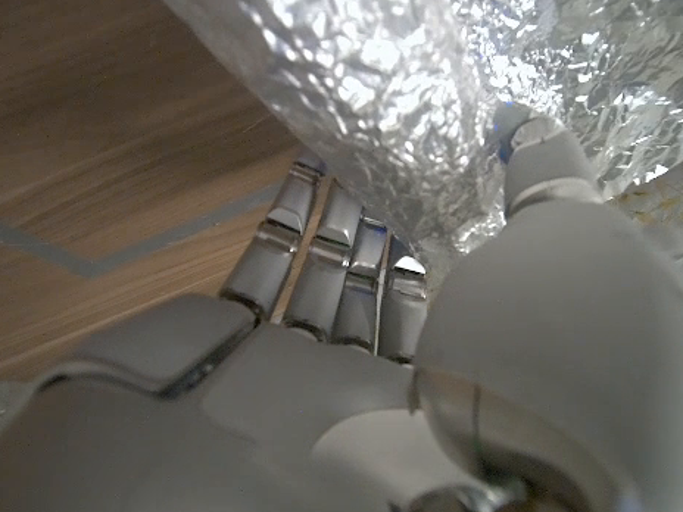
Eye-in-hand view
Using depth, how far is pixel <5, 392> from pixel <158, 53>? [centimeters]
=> 46.7 centimeters
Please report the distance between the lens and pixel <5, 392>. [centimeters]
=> 44.6 centimeters
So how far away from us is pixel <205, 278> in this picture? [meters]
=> 0.396 meters
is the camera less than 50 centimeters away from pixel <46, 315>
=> Yes
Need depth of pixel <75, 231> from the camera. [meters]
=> 0.288 meters
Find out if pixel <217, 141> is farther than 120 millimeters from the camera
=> Yes
